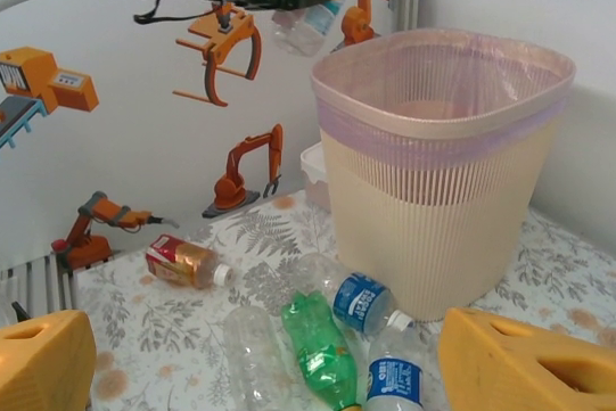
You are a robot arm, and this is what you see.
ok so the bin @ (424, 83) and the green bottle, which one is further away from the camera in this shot bin
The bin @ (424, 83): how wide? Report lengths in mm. 251
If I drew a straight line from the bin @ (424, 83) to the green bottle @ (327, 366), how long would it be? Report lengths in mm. 408
